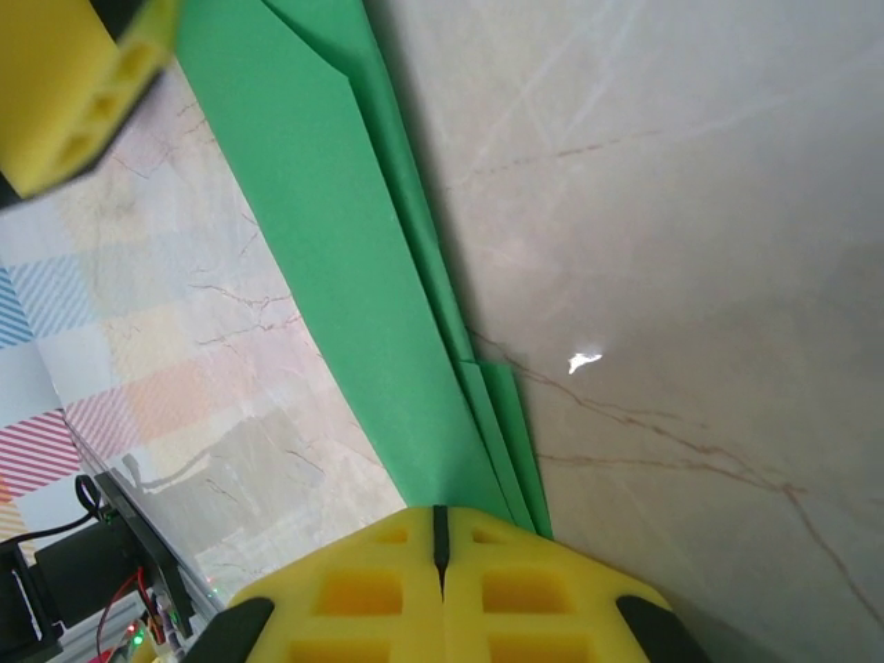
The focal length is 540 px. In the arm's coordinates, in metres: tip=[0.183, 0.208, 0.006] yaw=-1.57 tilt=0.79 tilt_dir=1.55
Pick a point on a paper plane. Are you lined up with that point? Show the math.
Paper plane: at (318, 207)
Going straight down, the gripper lands at: (456, 528)
Offset right in the picture ≈ -0.028 m
Offset up in the picture ≈ 0.053 m
Picture right, in the arm's axes = (cos(yaw), sin(yaw)) = (cos(-1.57), sin(-1.57)) = (0.001, -1.000)
Picture up, in the arm's axes = (-sin(yaw), cos(yaw)) = (1.000, 0.001)
Move = offset right × picture right + offset up × picture up = -0.028 × (0.001, -1.000) + 0.053 × (1.000, 0.001) = (0.053, 0.028) m
Goal = tip + move = (0.183, 0.208) + (0.053, 0.028) = (0.236, 0.236) m
Distance to move = √(0.053² + 0.028²) = 0.060 m
Lined up (within 0.02 m)? 0.060 ≥ 0.02, so no
